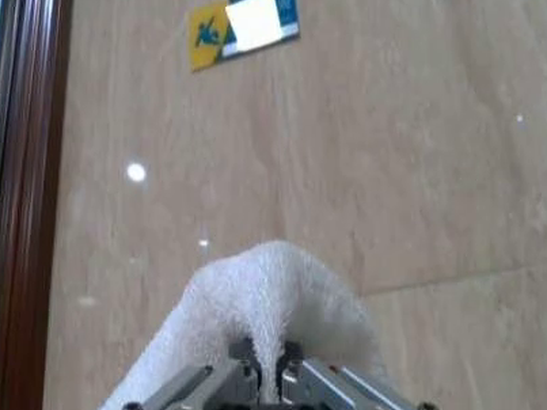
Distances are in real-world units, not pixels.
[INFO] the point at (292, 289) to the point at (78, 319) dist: 11.9 in
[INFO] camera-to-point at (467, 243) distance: 14.3 in
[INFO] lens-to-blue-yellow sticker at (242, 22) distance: 18.9 in
